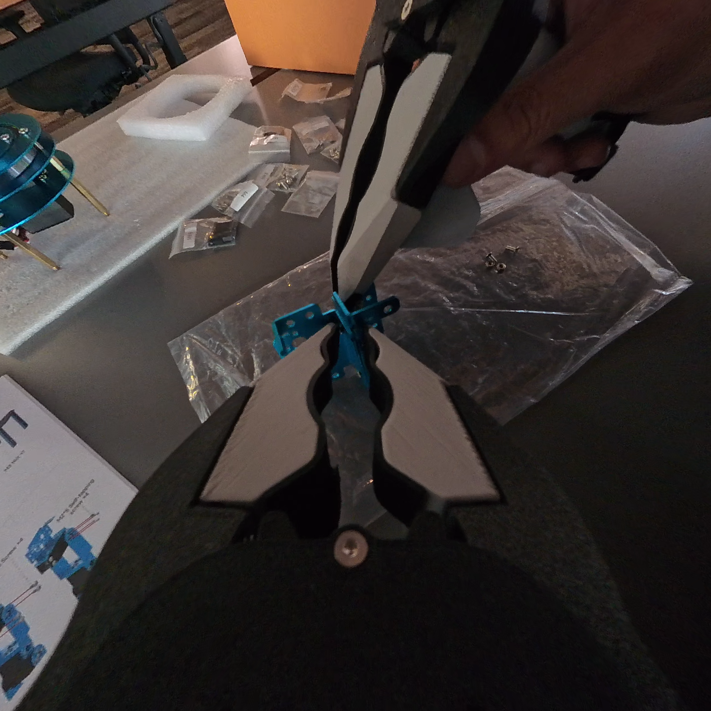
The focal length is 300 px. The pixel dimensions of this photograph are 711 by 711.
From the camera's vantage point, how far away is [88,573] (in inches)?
6.15

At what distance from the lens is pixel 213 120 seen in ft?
1.09

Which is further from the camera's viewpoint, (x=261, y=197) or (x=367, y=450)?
(x=261, y=197)

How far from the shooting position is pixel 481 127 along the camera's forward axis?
4.15 inches

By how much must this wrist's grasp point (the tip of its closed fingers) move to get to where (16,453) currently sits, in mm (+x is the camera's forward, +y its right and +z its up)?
(40, -220, -78)

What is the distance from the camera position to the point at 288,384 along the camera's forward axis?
9.5 cm

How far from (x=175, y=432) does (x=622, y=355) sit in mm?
269

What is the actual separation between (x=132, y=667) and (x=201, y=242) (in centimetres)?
27.9

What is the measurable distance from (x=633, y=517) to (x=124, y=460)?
0.27m

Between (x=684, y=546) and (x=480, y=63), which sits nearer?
(x=480, y=63)

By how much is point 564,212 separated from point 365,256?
18.8 cm

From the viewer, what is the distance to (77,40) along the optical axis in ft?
2.50

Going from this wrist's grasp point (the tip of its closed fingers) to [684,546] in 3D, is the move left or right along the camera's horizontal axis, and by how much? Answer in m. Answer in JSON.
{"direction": "right", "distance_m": 0.143}

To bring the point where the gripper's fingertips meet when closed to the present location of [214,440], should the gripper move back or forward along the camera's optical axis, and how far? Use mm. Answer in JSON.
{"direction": "back", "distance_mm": 77}

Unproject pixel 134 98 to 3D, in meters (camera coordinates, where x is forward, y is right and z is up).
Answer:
(0.422, -0.313, 0.364)

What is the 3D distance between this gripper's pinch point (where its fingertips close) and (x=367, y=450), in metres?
0.07

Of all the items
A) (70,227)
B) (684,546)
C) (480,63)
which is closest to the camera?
(480,63)

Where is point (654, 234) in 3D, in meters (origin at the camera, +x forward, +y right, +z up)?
(0.203, 0.204, 0.082)

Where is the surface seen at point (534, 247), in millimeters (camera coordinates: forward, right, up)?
(212, 127, 77)

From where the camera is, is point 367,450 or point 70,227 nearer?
point 367,450

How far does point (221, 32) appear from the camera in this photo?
8.585 feet

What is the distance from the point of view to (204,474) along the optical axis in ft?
0.22

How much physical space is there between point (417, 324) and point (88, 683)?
0.19 meters

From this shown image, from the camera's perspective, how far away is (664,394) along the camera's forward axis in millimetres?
158

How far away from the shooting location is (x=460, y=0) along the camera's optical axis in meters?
0.09

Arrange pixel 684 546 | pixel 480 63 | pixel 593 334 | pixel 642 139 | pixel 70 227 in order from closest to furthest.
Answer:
1. pixel 480 63
2. pixel 684 546
3. pixel 593 334
4. pixel 642 139
5. pixel 70 227

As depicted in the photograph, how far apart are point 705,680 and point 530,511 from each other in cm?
14.0
